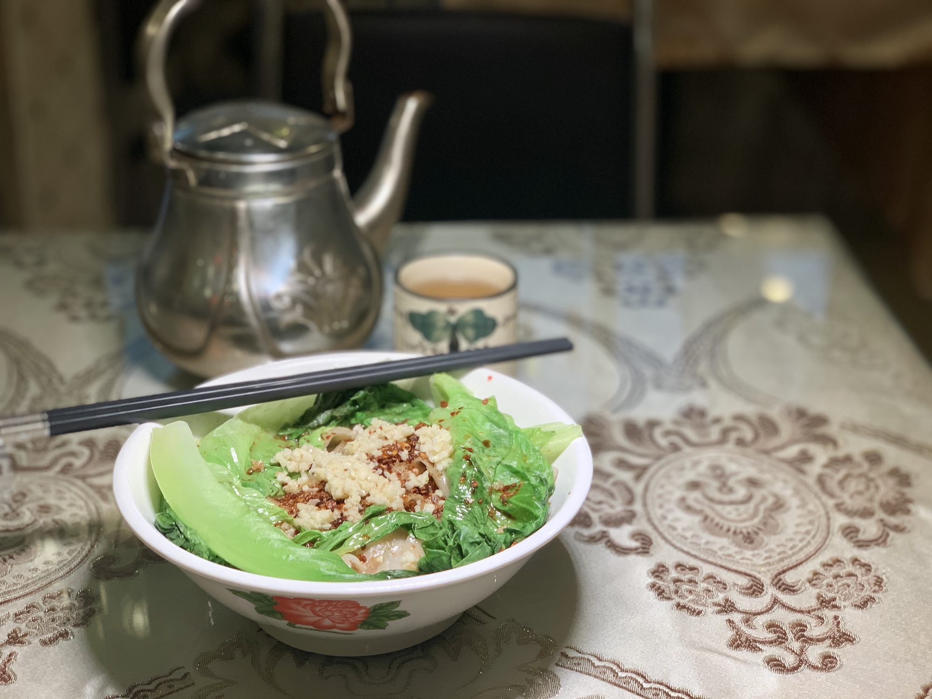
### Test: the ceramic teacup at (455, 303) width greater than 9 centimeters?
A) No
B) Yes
A) No

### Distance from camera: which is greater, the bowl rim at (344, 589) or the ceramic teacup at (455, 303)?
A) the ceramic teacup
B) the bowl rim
A) the ceramic teacup

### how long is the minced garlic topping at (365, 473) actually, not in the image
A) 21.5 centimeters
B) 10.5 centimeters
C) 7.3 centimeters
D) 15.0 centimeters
C) 7.3 centimeters

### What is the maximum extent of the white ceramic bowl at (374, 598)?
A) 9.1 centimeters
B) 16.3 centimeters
B) 16.3 centimeters

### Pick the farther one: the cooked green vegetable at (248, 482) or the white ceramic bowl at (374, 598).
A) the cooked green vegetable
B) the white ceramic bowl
A) the cooked green vegetable

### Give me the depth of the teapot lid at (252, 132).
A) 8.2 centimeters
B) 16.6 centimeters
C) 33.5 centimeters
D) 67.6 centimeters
D) 67.6 centimeters

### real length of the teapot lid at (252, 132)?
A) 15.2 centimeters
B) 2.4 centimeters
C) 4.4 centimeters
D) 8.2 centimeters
D) 8.2 centimeters

